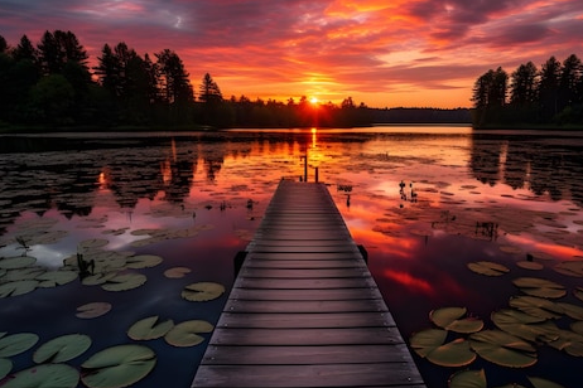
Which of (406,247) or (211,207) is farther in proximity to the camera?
(211,207)

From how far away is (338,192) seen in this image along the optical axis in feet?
46.5

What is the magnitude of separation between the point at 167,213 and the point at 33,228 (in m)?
3.29

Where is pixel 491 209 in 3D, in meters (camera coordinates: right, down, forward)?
(6.63, 0.51, 10.63)

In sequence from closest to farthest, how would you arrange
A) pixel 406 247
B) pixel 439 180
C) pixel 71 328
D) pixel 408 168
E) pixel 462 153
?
pixel 71 328 < pixel 406 247 < pixel 439 180 < pixel 408 168 < pixel 462 153

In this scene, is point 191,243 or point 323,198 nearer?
point 191,243

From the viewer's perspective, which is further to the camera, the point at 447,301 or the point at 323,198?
the point at 323,198

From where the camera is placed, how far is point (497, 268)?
633 centimetres

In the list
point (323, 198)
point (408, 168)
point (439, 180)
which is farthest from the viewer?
point (408, 168)

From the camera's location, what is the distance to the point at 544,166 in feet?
64.7

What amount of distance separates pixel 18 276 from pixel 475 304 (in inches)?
316

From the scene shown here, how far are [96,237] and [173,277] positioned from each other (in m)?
3.40

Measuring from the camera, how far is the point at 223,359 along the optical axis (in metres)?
3.43

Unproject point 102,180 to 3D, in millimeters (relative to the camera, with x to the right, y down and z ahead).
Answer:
(-8956, -693, 16353)

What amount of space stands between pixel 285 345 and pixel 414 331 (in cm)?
214

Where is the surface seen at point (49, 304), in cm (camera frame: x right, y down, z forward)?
(-380, 172, 561)

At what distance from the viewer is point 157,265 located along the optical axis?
7003 millimetres

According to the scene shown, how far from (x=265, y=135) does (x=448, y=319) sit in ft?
205

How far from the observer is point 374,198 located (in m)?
12.9

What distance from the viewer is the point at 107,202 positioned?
12.3 m

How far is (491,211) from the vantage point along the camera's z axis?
10.5 m

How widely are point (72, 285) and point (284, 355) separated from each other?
4.64m

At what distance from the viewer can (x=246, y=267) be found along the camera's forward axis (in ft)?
18.7
